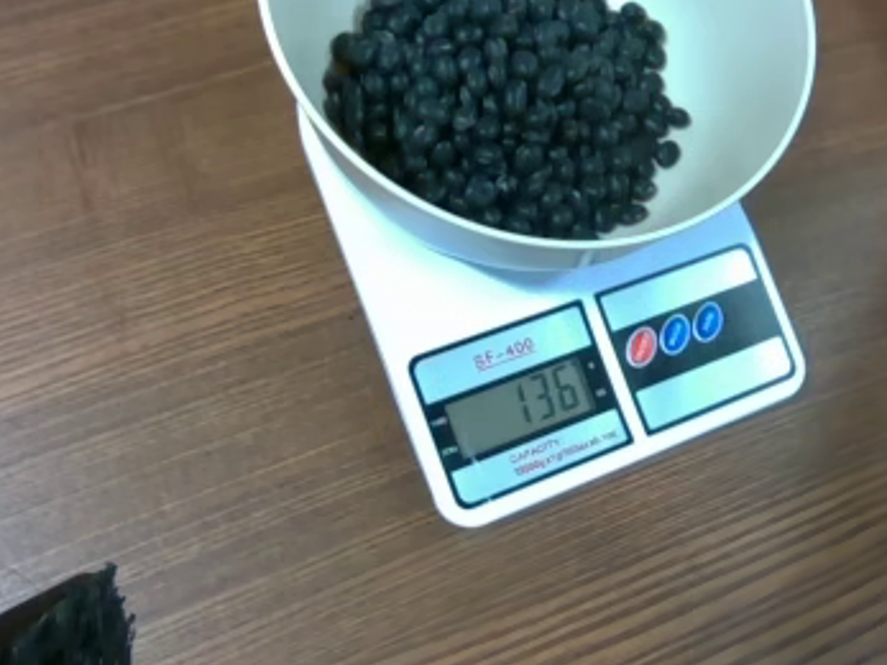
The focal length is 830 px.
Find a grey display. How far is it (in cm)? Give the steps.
Location: (543, 397)
Endpoints: (455, 432), (584, 383)
Size in the image = sqrt((584 - 455)**2 + (432 - 383)**2) = 138 px
Physical size ~ 4.9 cm
Depth = focal length * physical size / size in the image = 830 * 4.9 / 138 = 29.5 cm
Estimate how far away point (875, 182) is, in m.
0.372
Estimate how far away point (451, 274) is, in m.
0.295
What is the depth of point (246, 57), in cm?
33.0
